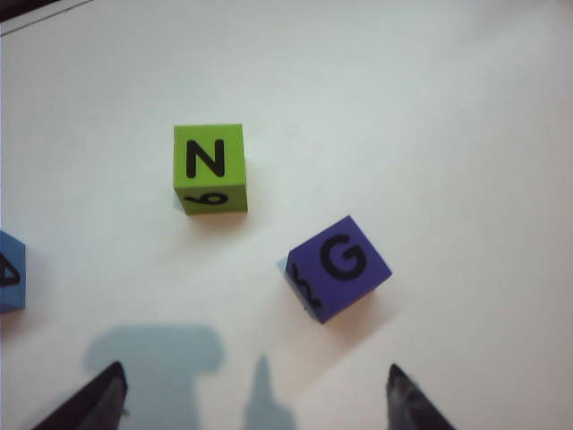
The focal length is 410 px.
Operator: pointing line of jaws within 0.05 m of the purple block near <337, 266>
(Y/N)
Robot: N.
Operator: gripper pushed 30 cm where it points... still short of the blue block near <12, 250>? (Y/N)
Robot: N.
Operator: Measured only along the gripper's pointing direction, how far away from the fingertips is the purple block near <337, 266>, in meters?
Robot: The purple block near <337, 266> is 0.152 m ahead.
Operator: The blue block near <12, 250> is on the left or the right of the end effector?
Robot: Should be left.
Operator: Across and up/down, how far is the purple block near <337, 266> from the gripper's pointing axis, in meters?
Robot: Move the gripper 0.036 m to the right and 0.078 m down.
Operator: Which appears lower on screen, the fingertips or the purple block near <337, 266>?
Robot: The fingertips are lower in the frame.
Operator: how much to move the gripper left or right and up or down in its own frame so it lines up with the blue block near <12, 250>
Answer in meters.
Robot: Aligning the claw with the blue block near <12, 250> in the gripper's frame takes 0.191 m to the left and 0.082 m down.
